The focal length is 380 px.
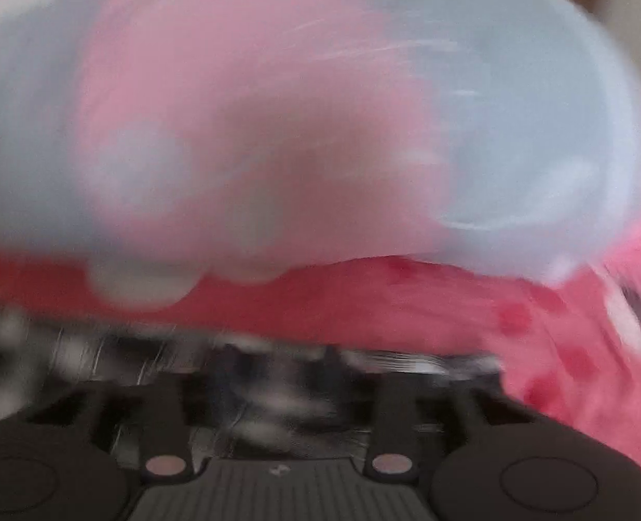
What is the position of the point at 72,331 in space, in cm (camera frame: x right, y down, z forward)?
(-16.0, 4.7, 21.3)

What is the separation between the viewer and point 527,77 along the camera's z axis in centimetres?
17.9

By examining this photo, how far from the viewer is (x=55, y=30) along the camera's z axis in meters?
0.150

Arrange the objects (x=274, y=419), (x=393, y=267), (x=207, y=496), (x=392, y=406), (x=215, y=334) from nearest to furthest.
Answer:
(x=207, y=496)
(x=392, y=406)
(x=274, y=419)
(x=215, y=334)
(x=393, y=267)

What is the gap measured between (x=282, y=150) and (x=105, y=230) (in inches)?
4.00

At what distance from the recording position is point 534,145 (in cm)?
19.2

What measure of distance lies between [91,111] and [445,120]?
174 mm

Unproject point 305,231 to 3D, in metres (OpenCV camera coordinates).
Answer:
(-0.008, -0.015, 0.207)

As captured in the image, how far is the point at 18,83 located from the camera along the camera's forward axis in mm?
145

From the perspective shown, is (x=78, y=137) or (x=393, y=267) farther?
(x=393, y=267)

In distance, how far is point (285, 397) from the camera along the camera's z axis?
22.1cm

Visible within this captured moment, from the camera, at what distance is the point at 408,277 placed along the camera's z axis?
1.101 feet

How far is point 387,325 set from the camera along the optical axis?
0.295m

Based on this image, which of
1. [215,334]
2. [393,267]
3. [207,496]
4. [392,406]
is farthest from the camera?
[393,267]

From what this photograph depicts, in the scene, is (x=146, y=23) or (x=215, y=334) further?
(x=215, y=334)

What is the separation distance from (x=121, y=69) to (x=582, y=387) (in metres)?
0.407

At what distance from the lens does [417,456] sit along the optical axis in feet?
0.206

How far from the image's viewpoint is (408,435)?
70mm

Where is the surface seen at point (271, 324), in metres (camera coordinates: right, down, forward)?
(-0.035, 0.045, 0.272)

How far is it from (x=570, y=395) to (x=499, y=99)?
0.815ft

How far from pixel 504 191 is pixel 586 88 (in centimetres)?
9.4

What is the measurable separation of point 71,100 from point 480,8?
0.229 meters

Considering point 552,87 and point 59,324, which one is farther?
point 59,324
